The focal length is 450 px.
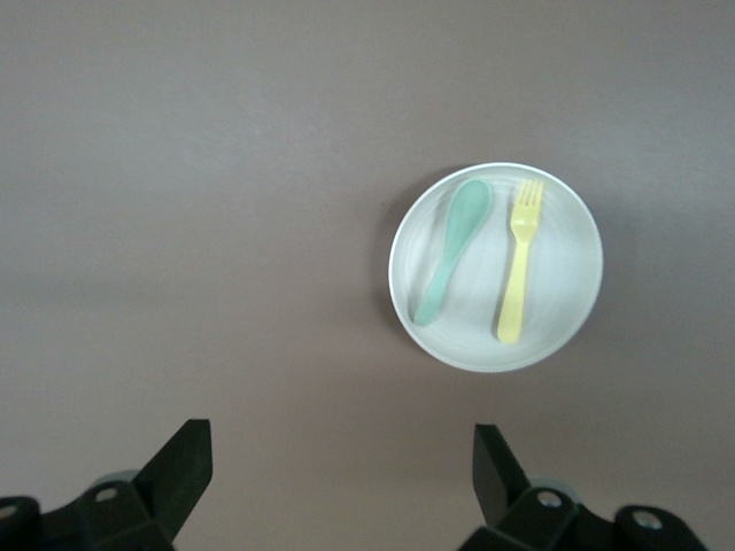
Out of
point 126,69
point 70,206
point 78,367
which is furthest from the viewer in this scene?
point 78,367

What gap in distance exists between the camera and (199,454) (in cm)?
14.1

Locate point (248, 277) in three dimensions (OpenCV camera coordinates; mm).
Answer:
(-122, -3, 443)

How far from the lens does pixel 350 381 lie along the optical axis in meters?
0.468

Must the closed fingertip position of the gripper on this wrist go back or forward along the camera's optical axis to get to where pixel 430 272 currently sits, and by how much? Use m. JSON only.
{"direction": "forward", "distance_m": 0.274}

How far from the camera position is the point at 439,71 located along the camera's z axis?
1.314 ft

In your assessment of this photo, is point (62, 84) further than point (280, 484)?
No

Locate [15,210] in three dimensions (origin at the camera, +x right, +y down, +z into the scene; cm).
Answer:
(-34.5, -6.8, 42.8)

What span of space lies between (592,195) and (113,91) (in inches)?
18.06

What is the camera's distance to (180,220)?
431 millimetres

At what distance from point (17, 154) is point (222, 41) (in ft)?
0.730

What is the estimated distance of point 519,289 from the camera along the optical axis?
0.435 m

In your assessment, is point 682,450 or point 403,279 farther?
point 682,450

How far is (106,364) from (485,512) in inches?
17.93

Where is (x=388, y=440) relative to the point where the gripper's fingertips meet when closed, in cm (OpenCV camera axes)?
(3.0, 11.2, 31.9)

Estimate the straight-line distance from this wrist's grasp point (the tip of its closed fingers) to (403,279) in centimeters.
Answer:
28.7

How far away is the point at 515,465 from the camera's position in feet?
0.404

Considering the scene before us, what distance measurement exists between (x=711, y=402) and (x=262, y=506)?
0.506 meters

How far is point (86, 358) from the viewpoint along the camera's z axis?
0.463 metres

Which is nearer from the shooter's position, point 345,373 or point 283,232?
point 283,232

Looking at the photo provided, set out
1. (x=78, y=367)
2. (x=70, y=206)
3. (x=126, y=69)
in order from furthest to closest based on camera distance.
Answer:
(x=78, y=367)
(x=70, y=206)
(x=126, y=69)

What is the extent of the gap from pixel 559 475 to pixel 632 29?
454 mm

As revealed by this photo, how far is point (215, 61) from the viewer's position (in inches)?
15.67

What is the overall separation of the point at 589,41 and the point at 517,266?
0.211m

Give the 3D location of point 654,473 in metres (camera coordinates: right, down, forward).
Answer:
(0.316, 0.216, 0.492)

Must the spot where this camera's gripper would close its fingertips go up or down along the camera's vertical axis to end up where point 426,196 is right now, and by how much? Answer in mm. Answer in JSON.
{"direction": "up", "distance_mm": 139}

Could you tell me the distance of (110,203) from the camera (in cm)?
42.7
